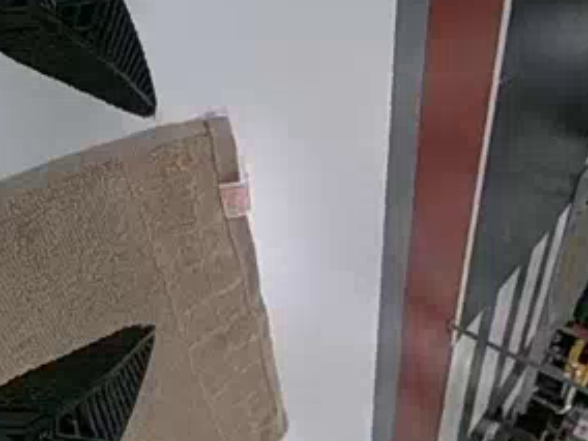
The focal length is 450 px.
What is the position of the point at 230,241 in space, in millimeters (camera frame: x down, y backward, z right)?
(15, -320, -44)

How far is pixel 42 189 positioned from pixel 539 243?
546.8 cm

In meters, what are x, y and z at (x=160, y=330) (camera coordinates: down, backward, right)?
(0.072, -0.301, -0.087)

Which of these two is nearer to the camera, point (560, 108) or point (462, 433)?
point (560, 108)

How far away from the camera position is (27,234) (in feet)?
0.735

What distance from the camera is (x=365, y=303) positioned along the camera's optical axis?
501 mm

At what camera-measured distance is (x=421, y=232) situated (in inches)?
99.10

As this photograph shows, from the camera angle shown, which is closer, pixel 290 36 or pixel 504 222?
pixel 290 36

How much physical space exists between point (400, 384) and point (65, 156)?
3.123 meters

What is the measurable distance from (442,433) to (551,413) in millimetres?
5129

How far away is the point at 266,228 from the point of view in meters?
0.347

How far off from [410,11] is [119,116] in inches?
71.79

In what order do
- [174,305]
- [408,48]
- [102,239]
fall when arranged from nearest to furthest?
[102,239]
[174,305]
[408,48]

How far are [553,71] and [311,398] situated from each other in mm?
3903

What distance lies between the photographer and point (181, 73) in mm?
257

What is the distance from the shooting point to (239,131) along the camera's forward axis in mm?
300

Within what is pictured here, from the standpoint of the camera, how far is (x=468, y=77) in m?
2.360

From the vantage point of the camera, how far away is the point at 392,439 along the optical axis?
3235 millimetres

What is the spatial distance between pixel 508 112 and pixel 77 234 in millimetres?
3233

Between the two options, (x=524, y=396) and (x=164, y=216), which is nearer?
(x=164, y=216)

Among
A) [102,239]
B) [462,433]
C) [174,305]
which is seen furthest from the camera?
[462,433]

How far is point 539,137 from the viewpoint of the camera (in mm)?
3679

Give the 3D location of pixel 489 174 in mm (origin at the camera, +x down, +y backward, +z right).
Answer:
(-321, -3053, 1380)
